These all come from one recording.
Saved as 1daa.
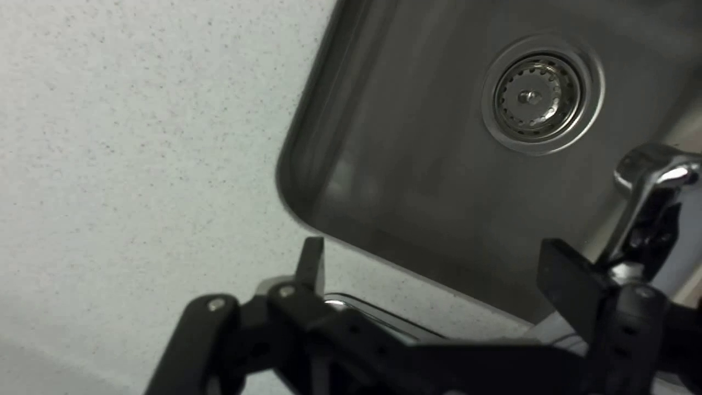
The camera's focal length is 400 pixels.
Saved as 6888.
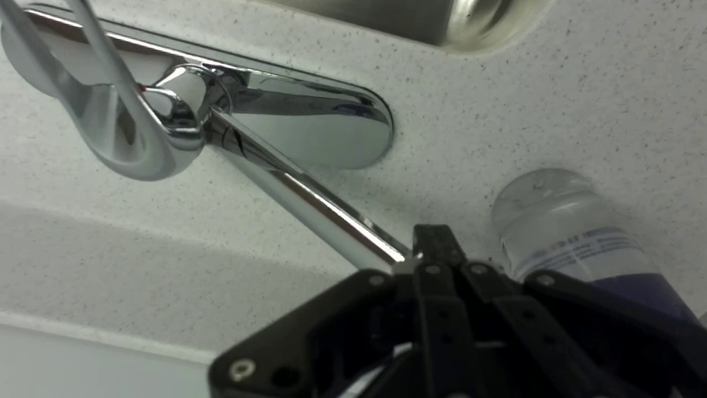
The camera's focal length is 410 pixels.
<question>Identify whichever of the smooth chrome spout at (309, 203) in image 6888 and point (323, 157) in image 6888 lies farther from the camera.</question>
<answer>point (323, 157) in image 6888</answer>
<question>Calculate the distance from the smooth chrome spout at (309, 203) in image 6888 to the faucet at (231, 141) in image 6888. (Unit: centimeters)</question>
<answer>5.8</answer>
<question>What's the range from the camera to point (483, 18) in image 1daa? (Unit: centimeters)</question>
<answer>38.2</answer>
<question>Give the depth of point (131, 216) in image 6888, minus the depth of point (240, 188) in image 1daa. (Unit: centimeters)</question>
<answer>4.5</answer>
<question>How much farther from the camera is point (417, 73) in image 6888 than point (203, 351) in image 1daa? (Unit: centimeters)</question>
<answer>16.4</answer>
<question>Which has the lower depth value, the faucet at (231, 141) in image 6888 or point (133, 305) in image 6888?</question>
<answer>faucet at (231, 141) in image 6888</answer>
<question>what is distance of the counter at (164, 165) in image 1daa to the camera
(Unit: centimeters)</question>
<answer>29.3</answer>
